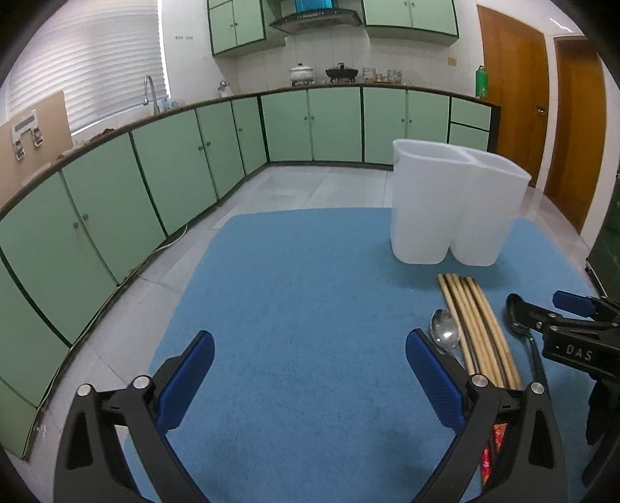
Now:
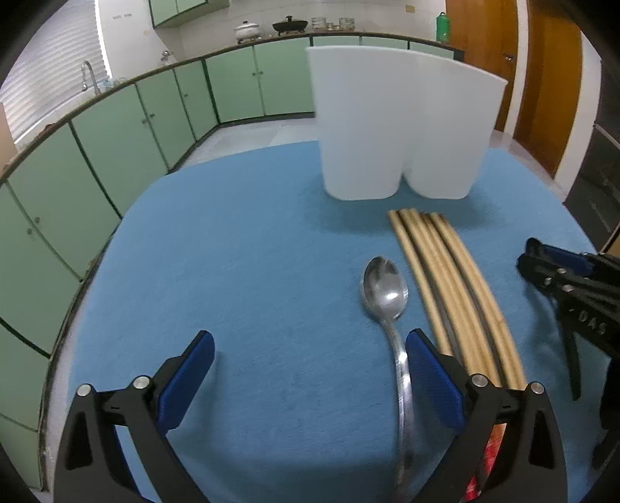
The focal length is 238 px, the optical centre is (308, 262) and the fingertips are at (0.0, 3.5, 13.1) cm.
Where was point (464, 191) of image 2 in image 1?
[492, 260]
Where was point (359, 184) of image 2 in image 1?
[417, 250]
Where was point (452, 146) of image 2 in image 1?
[484, 226]
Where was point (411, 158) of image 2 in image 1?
[456, 235]
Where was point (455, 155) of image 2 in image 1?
[485, 233]
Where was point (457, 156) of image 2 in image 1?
[487, 233]
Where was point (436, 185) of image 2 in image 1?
[472, 256]
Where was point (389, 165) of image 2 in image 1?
[440, 240]
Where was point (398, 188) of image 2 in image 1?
[445, 257]
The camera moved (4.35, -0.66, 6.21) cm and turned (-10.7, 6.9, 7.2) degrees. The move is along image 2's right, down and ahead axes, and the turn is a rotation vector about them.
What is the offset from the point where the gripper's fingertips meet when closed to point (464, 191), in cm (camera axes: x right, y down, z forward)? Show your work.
Same point in image 1: (492, 260)
Lens distortion: too large to triangulate
Depth by eye ≈ 17.2 cm
Right of the camera ≈ 13.9 cm
Down from the camera ≈ -6.4 cm
From the fingertips = (right, down, depth) − fingertips = (13.9, -6.4, 17.2) − (0.0, 3.5, 13.1) = (13.9, -9.9, 4.1) cm
Between the fingers? no
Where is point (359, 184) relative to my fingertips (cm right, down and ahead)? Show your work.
Same point in image 1: (417, 250)
Lens distortion: too large to triangulate
Depth by eye ≈ 17.0 cm
Right of the camera ≈ 3.8 cm
Down from the camera ≈ -5.9 cm
From the fingertips = (right, down, depth) − fingertips = (3.8, -5.9, 17.0) − (0.0, 3.5, 13.1) = (3.8, -9.4, 3.9) cm
Between the fingers? no
